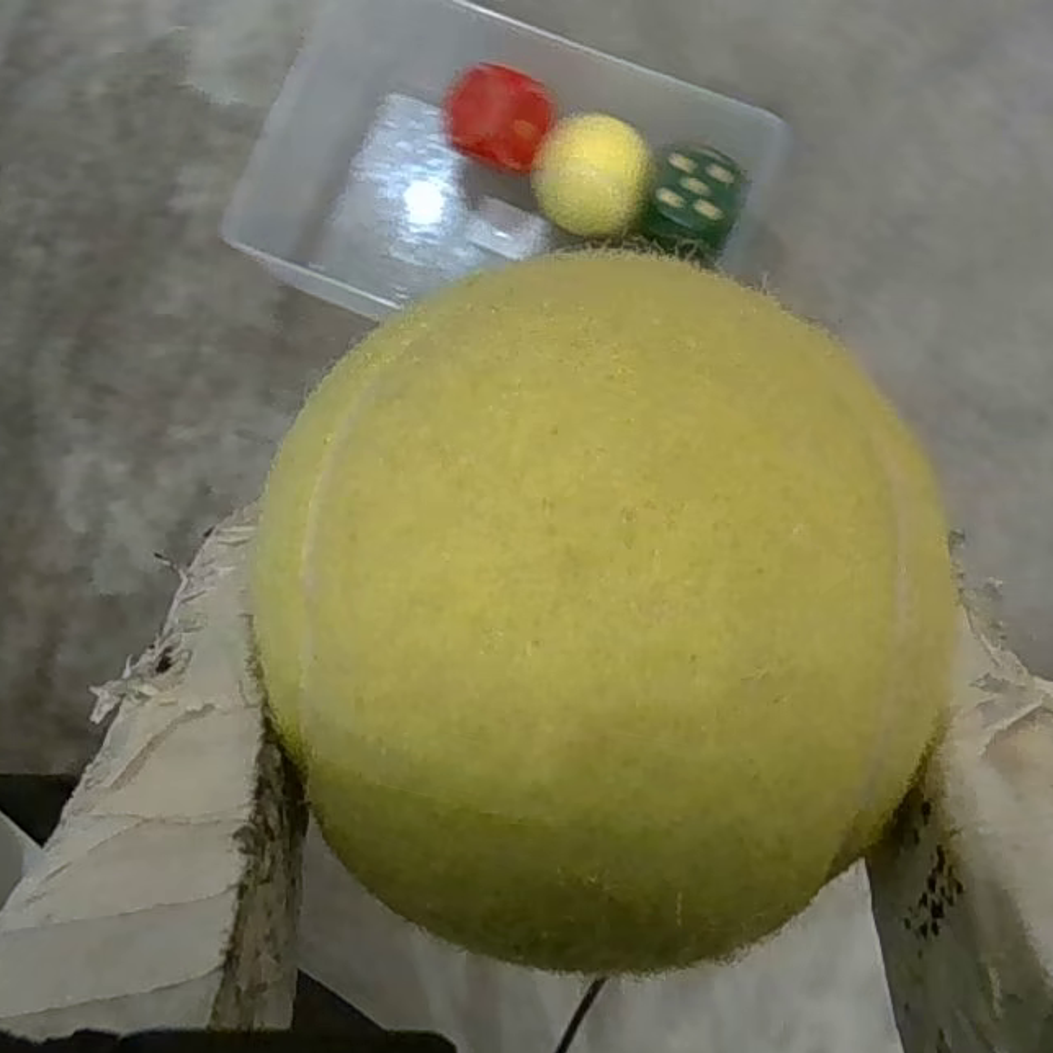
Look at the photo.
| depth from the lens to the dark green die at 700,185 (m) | 0.586 |
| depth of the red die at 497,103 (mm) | 593 |
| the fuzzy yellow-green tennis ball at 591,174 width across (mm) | 65 |
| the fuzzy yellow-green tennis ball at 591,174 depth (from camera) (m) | 0.586 |
